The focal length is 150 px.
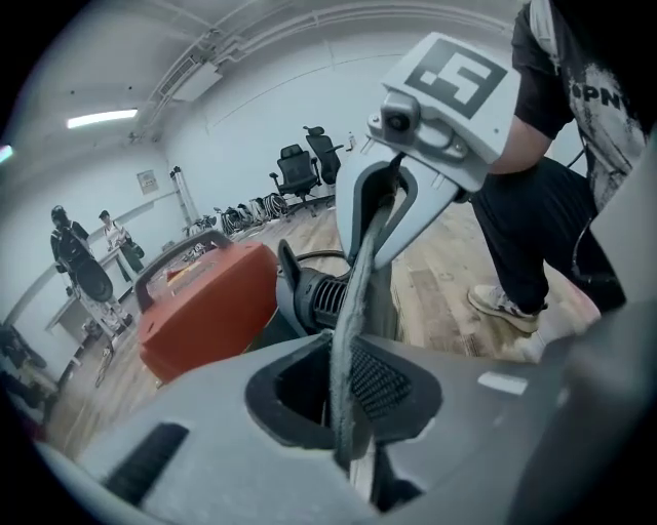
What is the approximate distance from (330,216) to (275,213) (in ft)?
3.93

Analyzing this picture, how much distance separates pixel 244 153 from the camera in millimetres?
2218

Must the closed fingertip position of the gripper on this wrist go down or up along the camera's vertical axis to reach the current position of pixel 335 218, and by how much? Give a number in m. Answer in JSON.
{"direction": "up", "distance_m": 0.481}

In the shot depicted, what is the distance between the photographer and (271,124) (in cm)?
191.9

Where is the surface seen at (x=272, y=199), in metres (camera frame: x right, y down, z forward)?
(-0.976, -0.975, 2.315)

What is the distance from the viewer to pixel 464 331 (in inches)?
14.18

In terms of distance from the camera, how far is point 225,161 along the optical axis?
2325mm

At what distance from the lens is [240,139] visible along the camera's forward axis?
6.841ft

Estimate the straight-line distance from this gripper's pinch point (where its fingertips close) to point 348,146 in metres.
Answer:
2.58

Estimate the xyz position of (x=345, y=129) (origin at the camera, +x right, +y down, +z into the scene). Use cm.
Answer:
(18.3, -191.0, 186.9)

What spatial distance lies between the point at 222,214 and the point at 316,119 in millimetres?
2287

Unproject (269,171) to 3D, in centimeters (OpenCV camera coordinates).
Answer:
(-110.1, -152.9, 236.3)

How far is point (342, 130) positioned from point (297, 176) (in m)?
0.97

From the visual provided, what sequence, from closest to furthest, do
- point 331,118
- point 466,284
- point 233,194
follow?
1. point 466,284
2. point 331,118
3. point 233,194

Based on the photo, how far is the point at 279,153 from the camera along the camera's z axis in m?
2.18

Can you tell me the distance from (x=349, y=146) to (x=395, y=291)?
2.30 meters

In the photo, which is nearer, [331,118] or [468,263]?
[468,263]

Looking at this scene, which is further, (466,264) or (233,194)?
(233,194)

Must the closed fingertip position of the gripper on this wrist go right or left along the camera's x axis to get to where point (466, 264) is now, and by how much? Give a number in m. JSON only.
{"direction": "right", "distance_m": 0.608}

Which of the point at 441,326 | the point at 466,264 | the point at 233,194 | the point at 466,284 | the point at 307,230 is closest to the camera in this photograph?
the point at 441,326

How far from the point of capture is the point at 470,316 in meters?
0.39

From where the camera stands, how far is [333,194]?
2501 mm

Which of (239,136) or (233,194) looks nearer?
(239,136)

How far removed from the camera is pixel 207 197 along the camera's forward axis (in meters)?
2.79

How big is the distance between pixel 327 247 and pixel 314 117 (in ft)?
7.19

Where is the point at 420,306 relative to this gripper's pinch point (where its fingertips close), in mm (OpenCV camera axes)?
(304, 114, 387)

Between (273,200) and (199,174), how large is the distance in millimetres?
2194
